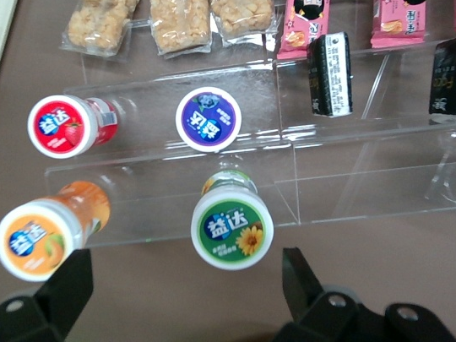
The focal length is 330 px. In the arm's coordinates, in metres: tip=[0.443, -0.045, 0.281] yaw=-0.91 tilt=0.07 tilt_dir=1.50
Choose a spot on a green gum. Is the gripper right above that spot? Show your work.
Green gum: pixel (232, 230)
Spot straight below the gripper: (201, 213)
Error right in the picture ≈ 0.020 m
Error up in the picture ≈ -0.012 m
Picture right, in the arm's axes = (cos(yaw), sin(yaw)) = (cos(-0.91), sin(-0.91)) = (0.614, -0.790)
Picture up, in the arm's axes = (-sin(yaw), cos(yaw)) = (0.790, 0.614)
Move = error right × picture right + error up × picture up = 0.020 × (0.614, -0.790) + (-0.012) × (0.790, 0.614) = (0.003, -0.023) m
Goal = tip + move = (0.443, -0.045) + (0.003, -0.023) = (0.446, -0.068) m
Distance to move = √(0.003² + (-0.023)²) = 0.023 m
Lined up (within 0.02 m)? 0.023 ≥ 0.02, so no
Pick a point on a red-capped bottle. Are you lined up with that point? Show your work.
Red-capped bottle: pixel (63, 125)
Spot straight below the gripper: (201, 213)
Error right in the picture ≈ -0.121 m
Error up in the picture ≈ 0.058 m
Picture right, in the arm's axes = (cos(yaw), sin(yaw)) = (cos(-0.91), sin(-0.91)) = (0.614, -0.790)
Picture up, in the arm's axes = (-sin(yaw), cos(yaw)) = (0.790, 0.614)
Move = error right × picture right + error up × picture up = -0.121 × (0.614, -0.790) + 0.058 × (0.790, 0.614) = (-0.028, 0.131) m
Goal = tip + move = (0.443, -0.045) + (-0.028, 0.131) = (0.415, 0.086) m
Distance to move = √((-0.028)² + 0.131²) = 0.134 m
Lined up (within 0.02 m)? 0.134 ≥ 0.02, so no
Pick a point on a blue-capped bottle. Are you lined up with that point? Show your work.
Blue-capped bottle: pixel (209, 118)
Spot straight below the gripper: (201, 213)
Error right in the picture ≈ 0.002 m
Error up in the picture ≈ 0.062 m
Picture right, in the arm's axes = (cos(yaw), sin(yaw)) = (cos(-0.91), sin(-0.91)) = (0.614, -0.790)
Picture up, in the arm's axes = (-sin(yaw), cos(yaw)) = (0.790, 0.614)
Move = error right × picture right + error up × picture up = 0.002 × (0.614, -0.790) + 0.062 × (0.790, 0.614) = (0.050, 0.036) m
Goal = tip + move = (0.443, -0.045) + (0.050, 0.036) = (0.493, -0.009) m
Distance to move = √(0.050² + 0.036²) = 0.062 m
Lined up (within 0.02 m)? 0.062 ≥ 0.02, so no
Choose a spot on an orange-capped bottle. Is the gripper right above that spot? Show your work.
Orange-capped bottle: pixel (35, 237)
Spot straight below the gripper: (201, 213)
Error right in the picture ≈ -0.113 m
Error up in the picture ≈ -0.016 m
Picture right, in the arm's axes = (cos(yaw), sin(yaw)) = (cos(-0.91), sin(-0.91)) = (0.614, -0.790)
Picture up, in the arm's axes = (-sin(yaw), cos(yaw)) = (0.790, 0.614)
Move = error right × picture right + error up × picture up = -0.113 × (0.614, -0.790) + (-0.016) × (0.790, 0.614) = (-0.082, 0.079) m
Goal = tip + move = (0.443, -0.045) + (-0.082, 0.079) = (0.361, 0.034) m
Distance to move = √((-0.082)² + 0.079²) = 0.114 m
Lined up (within 0.02 m)? 0.114 ≥ 0.02, so no
